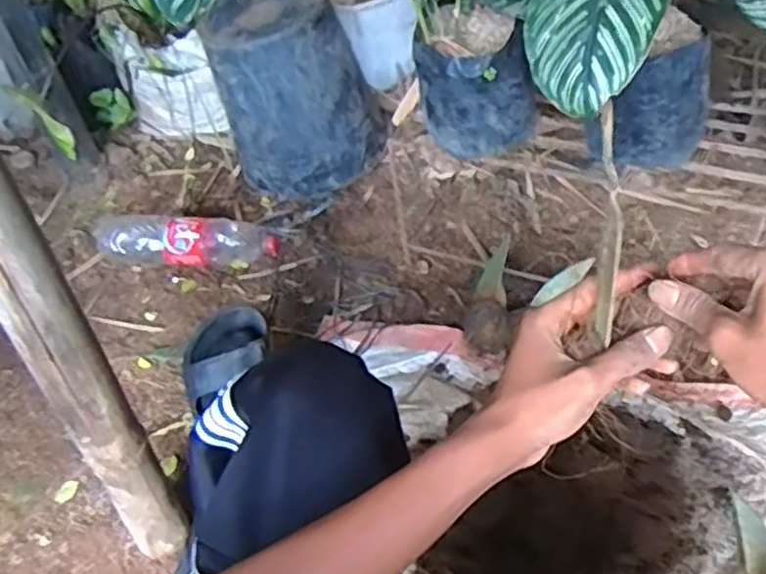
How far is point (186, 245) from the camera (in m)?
1.337
